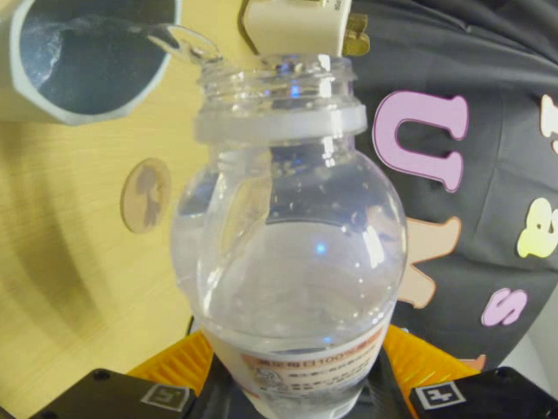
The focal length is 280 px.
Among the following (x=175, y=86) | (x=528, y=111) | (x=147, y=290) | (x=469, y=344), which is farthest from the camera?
(x=469, y=344)

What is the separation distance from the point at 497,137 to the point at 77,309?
1069 mm

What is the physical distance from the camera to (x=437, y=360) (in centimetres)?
8.4

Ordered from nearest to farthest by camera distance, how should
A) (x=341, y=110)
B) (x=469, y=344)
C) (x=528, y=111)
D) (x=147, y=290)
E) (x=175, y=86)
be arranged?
(x=341, y=110) → (x=175, y=86) → (x=147, y=290) → (x=528, y=111) → (x=469, y=344)

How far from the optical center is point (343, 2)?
29.2 centimetres

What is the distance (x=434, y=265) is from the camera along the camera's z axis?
2.583 feet

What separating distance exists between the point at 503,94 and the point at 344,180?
1025 millimetres

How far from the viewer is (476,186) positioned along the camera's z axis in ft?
2.38

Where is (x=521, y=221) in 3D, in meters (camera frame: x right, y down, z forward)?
(0.829, 0.050, 0.717)

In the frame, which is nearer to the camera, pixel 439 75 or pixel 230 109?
pixel 230 109

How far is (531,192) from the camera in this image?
0.69m

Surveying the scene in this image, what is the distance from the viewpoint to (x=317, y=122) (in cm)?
6.1

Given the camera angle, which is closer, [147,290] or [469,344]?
[147,290]

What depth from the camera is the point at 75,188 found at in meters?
0.17

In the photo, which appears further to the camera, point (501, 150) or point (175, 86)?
point (501, 150)

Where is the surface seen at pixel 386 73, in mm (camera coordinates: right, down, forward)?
(309, -466, 709)

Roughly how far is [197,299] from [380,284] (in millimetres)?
50

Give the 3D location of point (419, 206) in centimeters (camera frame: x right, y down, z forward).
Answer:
(41.1, -0.9, 76.2)

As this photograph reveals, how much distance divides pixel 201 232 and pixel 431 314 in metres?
1.02

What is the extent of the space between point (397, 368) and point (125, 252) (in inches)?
10.85

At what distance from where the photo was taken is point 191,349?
108 mm

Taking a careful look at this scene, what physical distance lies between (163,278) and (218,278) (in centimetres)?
35.7

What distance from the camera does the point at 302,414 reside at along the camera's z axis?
95 millimetres
